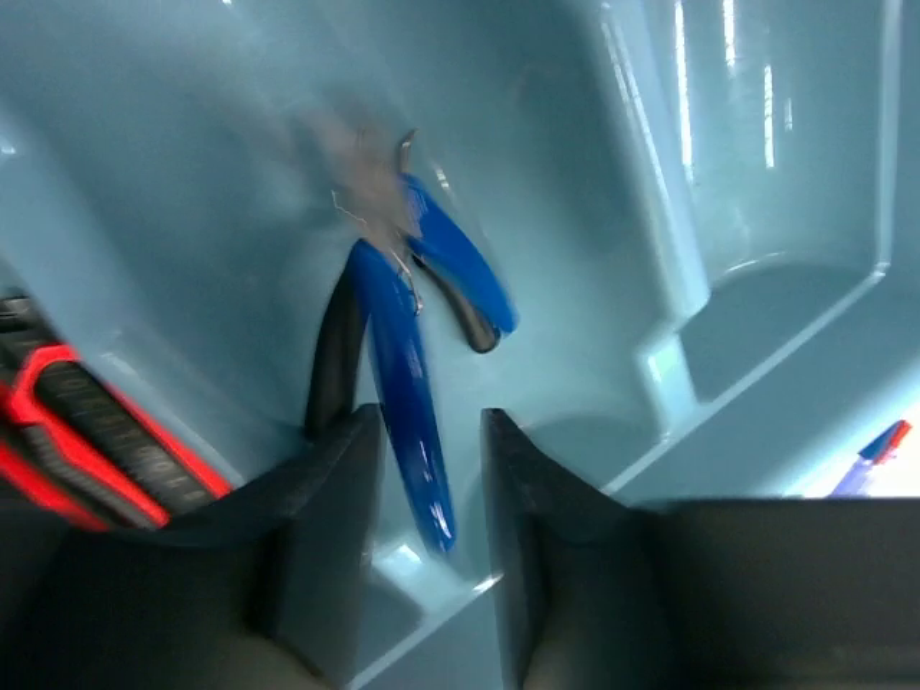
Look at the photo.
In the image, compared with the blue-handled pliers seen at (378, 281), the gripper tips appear lower.
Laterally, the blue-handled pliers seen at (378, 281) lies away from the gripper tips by 0.5 inches to the left.
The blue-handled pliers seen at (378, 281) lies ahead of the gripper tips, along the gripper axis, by 0.8 inches.
